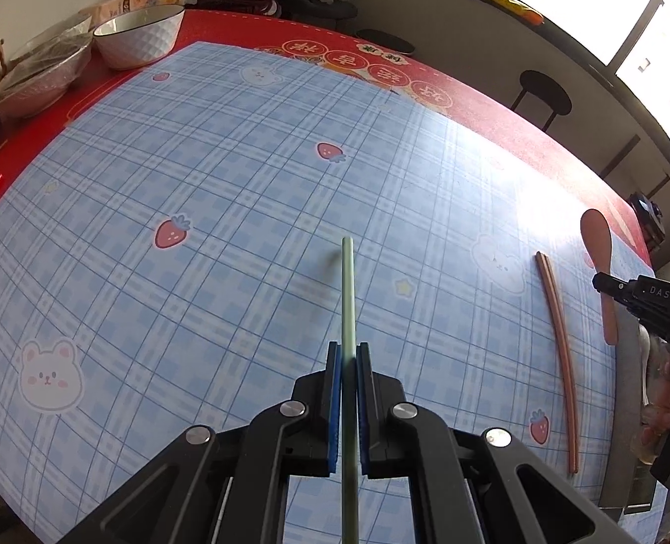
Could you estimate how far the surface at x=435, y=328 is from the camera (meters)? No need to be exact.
~0.21 meters.
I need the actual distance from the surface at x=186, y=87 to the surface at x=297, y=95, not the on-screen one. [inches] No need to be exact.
~6 inches.
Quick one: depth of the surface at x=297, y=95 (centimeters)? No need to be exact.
~31 centimeters.
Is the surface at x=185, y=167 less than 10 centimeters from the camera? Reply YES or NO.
NO.
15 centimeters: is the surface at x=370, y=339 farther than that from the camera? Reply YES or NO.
YES.
